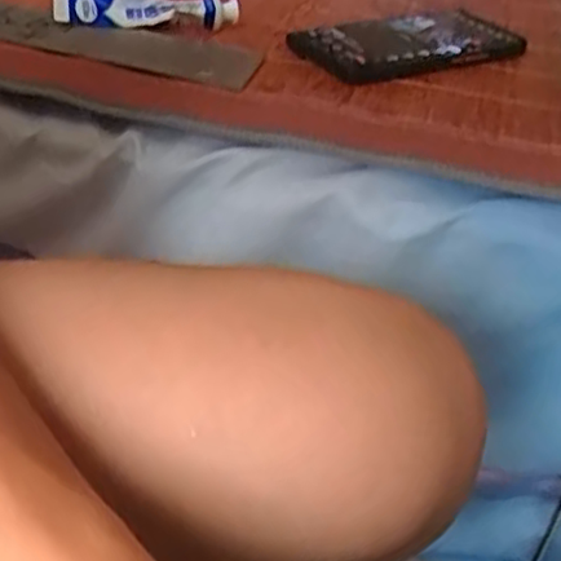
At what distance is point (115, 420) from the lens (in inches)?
11.04

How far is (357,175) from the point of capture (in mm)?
449

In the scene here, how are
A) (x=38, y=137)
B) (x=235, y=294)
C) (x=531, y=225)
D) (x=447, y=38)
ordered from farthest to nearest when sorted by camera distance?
(x=447, y=38)
(x=38, y=137)
(x=531, y=225)
(x=235, y=294)

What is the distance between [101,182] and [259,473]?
26.5 centimetres

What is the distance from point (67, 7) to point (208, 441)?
0.401 meters

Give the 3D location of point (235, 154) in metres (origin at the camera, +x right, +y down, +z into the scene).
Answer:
(-0.025, -0.071, 0.461)

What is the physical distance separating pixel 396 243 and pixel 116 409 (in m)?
0.214

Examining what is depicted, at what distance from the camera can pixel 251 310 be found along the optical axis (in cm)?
30.4

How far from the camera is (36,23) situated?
0.549 metres

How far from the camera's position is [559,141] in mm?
482

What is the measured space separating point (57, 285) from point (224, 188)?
0.160 m

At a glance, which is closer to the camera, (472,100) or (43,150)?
(43,150)

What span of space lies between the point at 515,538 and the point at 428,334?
283mm

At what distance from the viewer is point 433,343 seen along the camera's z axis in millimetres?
305

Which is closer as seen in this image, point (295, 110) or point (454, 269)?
point (454, 269)

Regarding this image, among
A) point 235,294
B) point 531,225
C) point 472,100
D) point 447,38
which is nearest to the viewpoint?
point 235,294

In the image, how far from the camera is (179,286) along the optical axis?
1.050 feet

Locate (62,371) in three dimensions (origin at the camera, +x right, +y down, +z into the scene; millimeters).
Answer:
(-78, 33, 292)

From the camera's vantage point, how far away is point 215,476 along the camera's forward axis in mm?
267

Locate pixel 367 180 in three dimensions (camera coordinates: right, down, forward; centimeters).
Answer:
(4.8, -5.5, 44.8)

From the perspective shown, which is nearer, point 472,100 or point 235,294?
point 235,294

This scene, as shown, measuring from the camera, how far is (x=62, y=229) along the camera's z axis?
0.496m

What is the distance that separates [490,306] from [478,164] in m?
0.078
